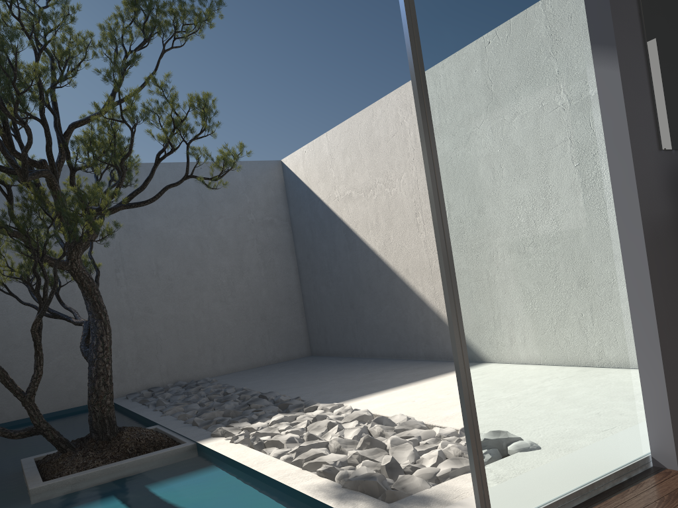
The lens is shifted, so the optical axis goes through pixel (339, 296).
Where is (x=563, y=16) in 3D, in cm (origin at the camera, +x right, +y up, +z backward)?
(84, 105, -221)

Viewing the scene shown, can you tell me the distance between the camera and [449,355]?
226 inches

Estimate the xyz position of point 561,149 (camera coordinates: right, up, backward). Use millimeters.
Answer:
(819, 539, -2152)

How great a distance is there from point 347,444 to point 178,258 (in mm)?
4775

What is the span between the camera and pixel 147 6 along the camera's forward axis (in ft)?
12.0

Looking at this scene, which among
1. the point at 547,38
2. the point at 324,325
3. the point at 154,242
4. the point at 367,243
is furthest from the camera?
the point at 324,325

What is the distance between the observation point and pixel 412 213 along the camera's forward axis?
19.4 feet

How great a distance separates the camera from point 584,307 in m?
2.16

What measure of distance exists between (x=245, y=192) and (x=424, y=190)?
3.00 m

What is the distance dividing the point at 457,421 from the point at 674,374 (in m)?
1.39

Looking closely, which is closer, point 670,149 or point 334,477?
point 670,149

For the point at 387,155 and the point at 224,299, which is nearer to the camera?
the point at 387,155

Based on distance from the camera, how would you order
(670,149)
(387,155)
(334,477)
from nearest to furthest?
(670,149)
(334,477)
(387,155)

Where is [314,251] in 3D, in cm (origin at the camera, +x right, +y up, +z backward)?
(-32, 60, -769)

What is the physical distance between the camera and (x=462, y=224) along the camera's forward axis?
187cm

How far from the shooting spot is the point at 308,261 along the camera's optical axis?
7877 millimetres

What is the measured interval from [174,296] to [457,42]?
5.92m

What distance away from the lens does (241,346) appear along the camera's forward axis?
25.1 ft

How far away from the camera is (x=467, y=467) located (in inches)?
101

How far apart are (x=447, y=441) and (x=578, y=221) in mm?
1349

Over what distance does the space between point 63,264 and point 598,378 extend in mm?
3385

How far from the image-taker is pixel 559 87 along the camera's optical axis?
2167 mm
